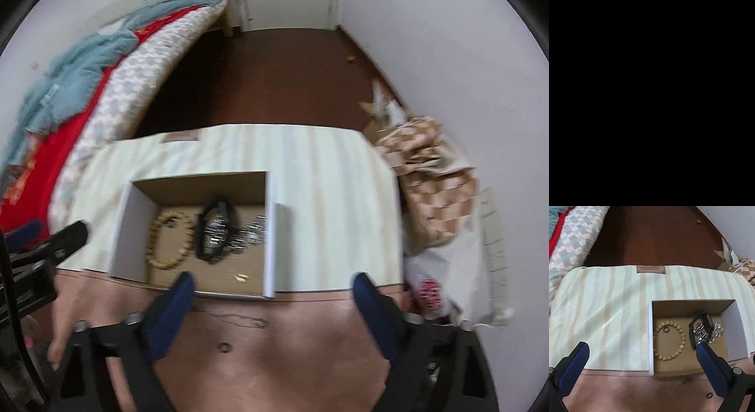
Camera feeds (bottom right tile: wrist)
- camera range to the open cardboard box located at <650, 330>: 0.200 metres
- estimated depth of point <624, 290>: 0.304 metres
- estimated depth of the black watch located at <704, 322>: 0.265 metres
